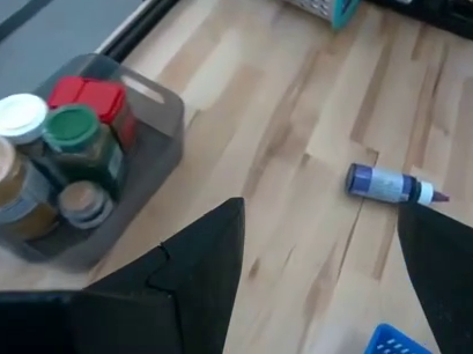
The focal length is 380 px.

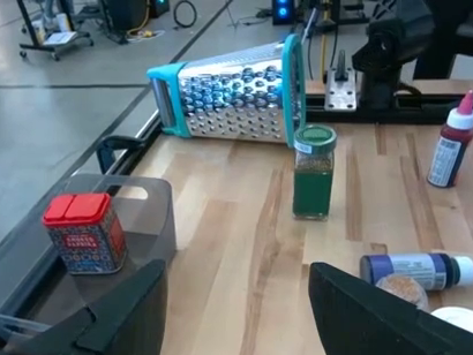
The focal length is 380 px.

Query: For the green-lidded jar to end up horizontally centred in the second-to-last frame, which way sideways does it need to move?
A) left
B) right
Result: B
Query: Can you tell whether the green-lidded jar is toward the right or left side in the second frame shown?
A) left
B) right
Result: B
